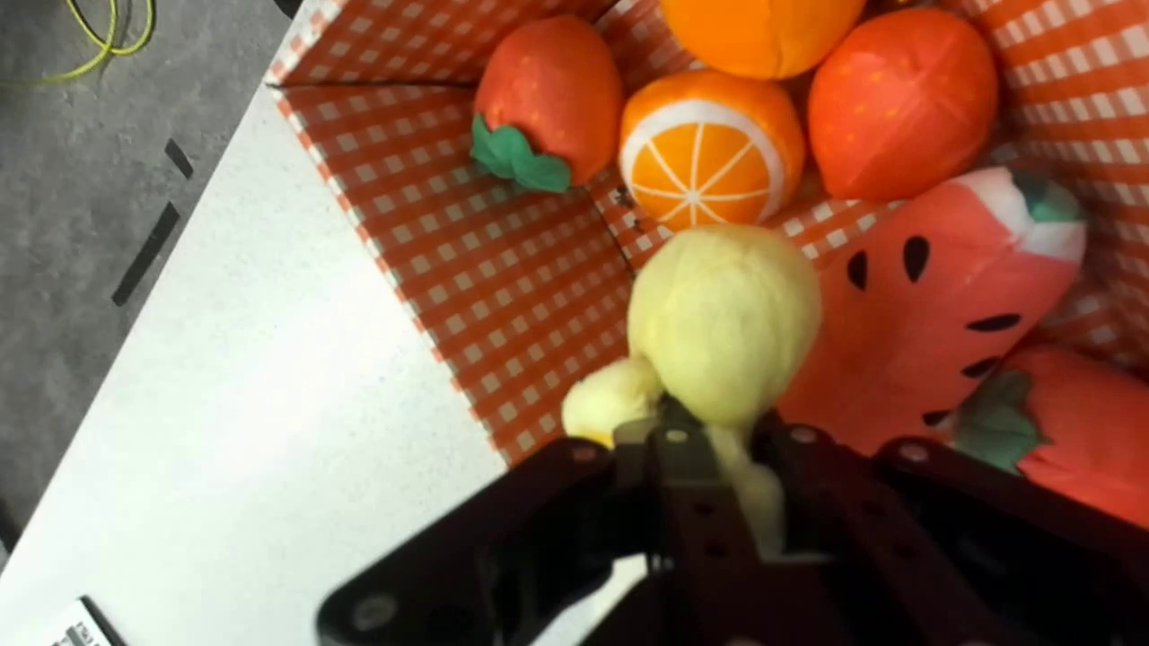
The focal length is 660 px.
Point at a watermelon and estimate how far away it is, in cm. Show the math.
Location: (942, 296)
Edges: (851, 242), (998, 364)
Apparent size = √((998 − 851)² + (364 − 242)²) = 191 px
True size ≈ 5.0 cm
Depth = focal length × true size ÷ apparent size = 660 × 5.0 ÷ 191 = 17.3 cm
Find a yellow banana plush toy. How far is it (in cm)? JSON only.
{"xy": [723, 318], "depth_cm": 14.1}
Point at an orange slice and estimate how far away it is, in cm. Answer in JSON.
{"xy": [709, 152], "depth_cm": 18.6}
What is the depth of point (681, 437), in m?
0.127
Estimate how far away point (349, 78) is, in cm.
19.5
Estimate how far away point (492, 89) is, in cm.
19.6
